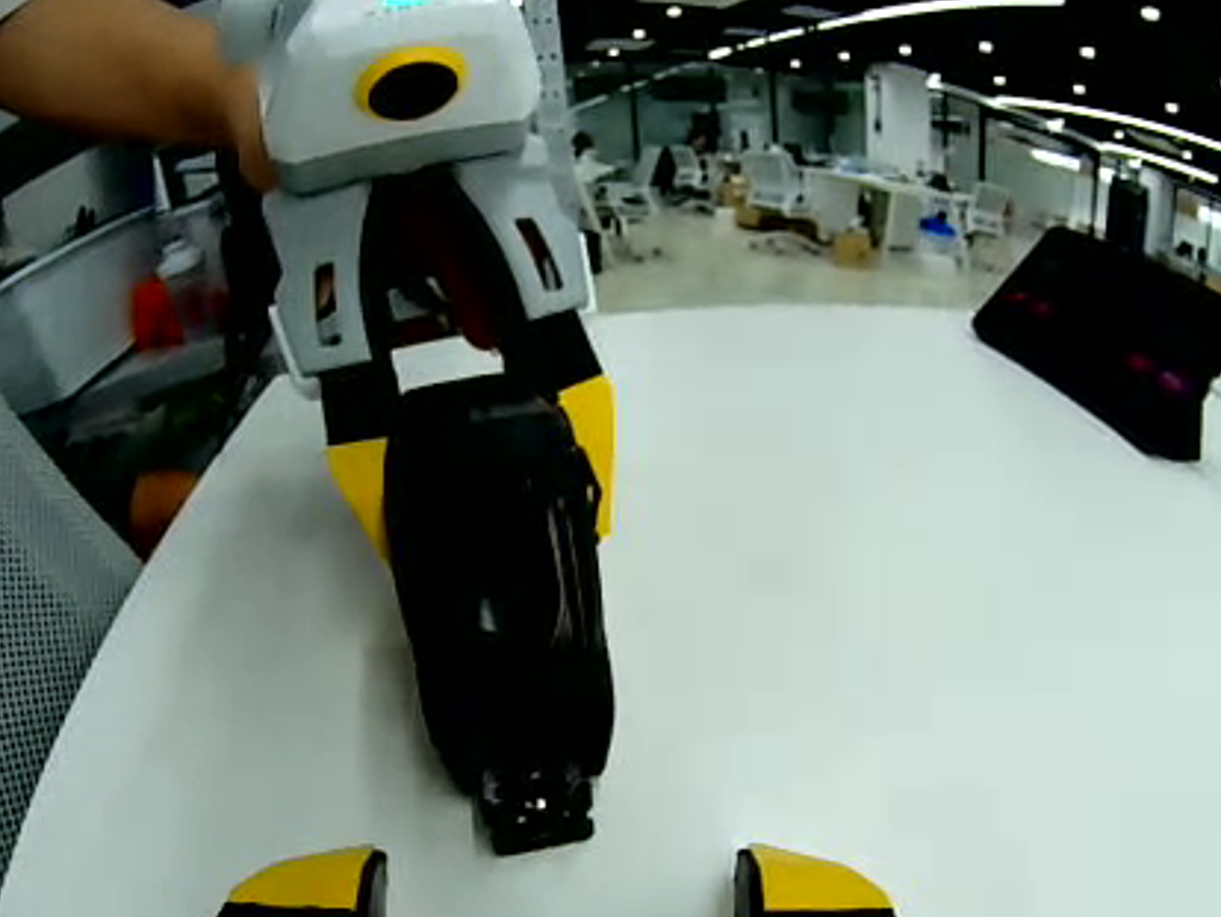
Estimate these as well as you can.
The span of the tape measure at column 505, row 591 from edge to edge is 4.5 cm.
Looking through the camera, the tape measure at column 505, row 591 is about 12.9 cm away.
